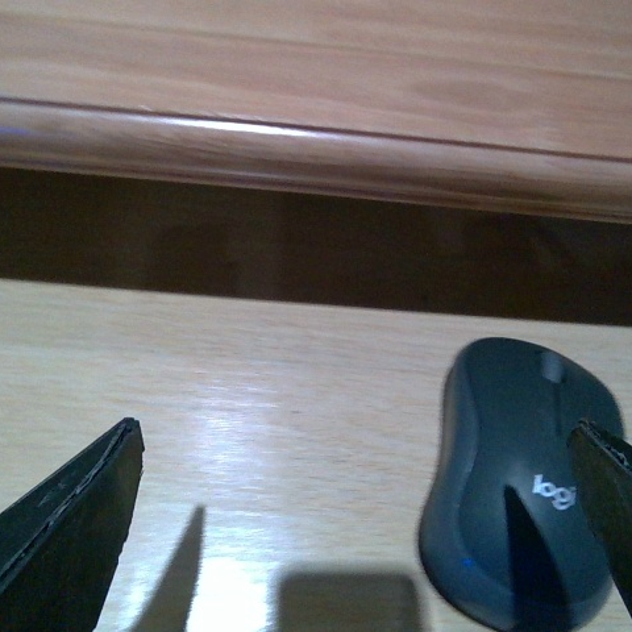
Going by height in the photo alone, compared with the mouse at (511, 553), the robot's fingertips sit higher.
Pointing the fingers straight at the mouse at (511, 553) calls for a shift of 46 millimeters right and 54 millimeters down.
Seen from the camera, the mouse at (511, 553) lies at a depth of 139 millimeters.
